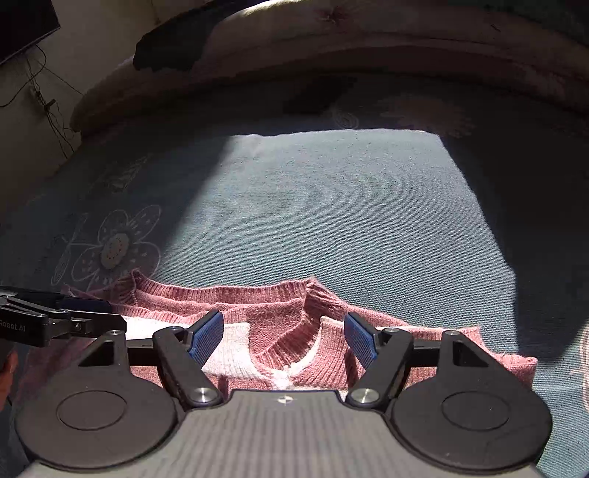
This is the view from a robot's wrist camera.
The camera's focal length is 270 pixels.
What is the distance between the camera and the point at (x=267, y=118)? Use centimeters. Around 40.4 cm.
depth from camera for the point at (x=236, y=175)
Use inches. About 12.7 in.
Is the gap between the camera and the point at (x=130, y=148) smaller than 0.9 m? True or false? True.
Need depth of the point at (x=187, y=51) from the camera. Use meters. I'd say 0.461 m.
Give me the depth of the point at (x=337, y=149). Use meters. The camera is 0.307 m from the point at (x=337, y=149).
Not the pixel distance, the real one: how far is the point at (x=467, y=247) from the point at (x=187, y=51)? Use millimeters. Just about 639 mm.
